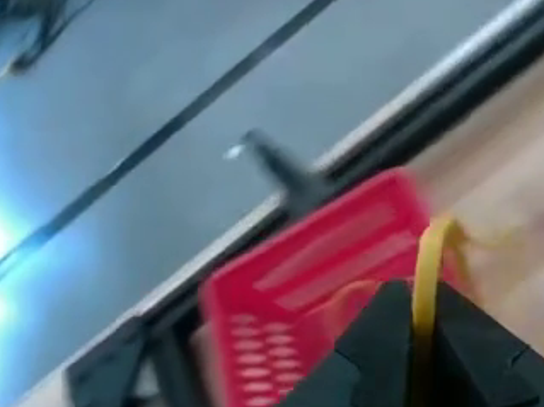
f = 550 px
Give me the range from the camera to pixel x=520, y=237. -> about 0.25 meters
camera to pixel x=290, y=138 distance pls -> about 1.61 meters
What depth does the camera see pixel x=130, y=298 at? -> about 1.68 meters
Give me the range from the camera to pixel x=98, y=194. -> about 1.99 meters
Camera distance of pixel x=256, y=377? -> about 0.26 meters
